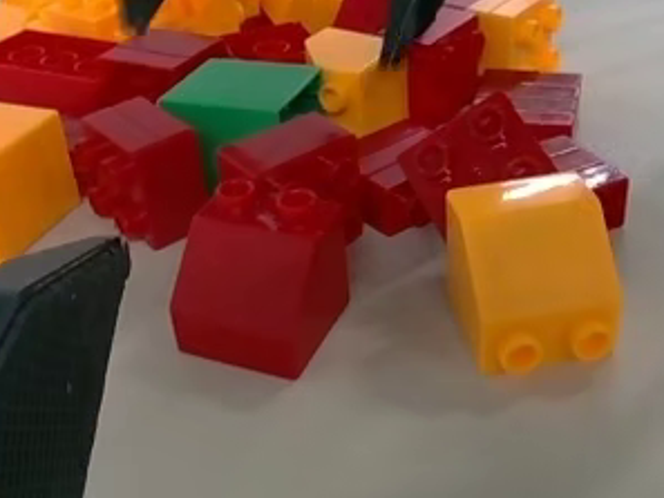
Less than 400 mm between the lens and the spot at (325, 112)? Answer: Yes
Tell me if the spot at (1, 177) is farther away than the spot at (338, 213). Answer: Yes
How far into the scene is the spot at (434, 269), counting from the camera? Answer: Roughly 228 mm
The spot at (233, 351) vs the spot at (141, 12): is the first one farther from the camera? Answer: No
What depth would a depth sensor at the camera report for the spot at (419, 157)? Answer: Roughly 217 mm
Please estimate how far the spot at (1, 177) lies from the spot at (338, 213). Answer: Roughly 96 mm
